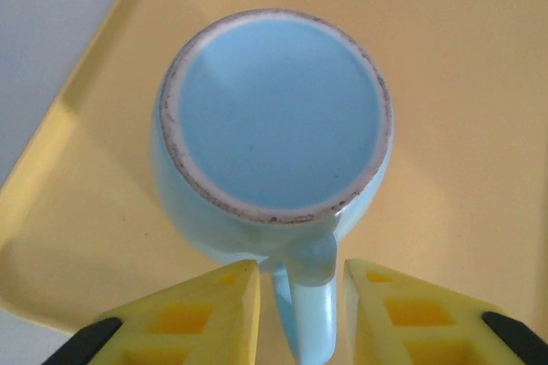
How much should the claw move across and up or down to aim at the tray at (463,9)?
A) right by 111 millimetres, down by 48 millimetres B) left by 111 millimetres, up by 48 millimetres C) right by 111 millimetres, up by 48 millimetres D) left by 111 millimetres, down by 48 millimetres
C
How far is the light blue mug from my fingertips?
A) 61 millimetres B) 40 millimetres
B
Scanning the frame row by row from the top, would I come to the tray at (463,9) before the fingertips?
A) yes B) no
A
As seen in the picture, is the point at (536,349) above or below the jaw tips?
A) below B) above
A
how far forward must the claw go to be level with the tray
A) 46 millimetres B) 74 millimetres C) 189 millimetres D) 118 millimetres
C
